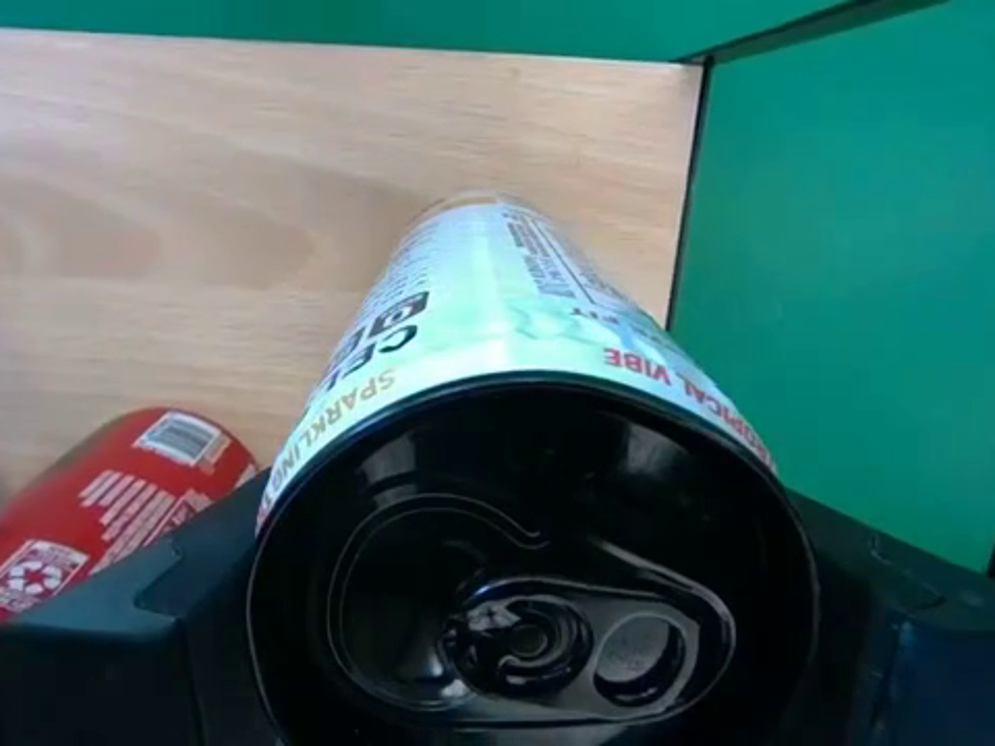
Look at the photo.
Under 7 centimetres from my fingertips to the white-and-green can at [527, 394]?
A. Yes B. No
A
